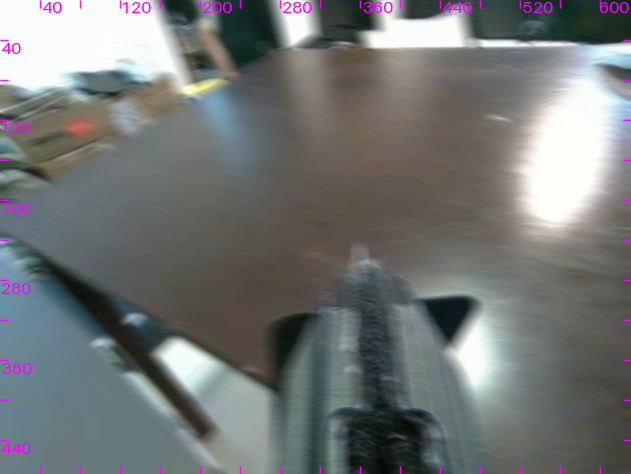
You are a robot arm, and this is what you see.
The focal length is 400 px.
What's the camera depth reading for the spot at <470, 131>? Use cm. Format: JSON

{"value_cm": 42.4}

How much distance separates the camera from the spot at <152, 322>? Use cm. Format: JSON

{"value_cm": 31.7}

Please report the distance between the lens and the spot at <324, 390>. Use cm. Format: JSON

{"value_cm": 6.8}

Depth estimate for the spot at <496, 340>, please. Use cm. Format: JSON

{"value_cm": 22.8}

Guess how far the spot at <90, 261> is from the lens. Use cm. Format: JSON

{"value_cm": 39.8}

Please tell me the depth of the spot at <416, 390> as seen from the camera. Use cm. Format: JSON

{"value_cm": 6.6}

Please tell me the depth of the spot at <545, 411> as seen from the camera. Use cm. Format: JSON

{"value_cm": 19.1}

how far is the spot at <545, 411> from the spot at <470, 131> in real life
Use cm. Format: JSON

{"value_cm": 31.1}

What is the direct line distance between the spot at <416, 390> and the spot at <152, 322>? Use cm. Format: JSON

{"value_cm": 29.6}

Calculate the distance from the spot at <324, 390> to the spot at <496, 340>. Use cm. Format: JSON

{"value_cm": 19.2}

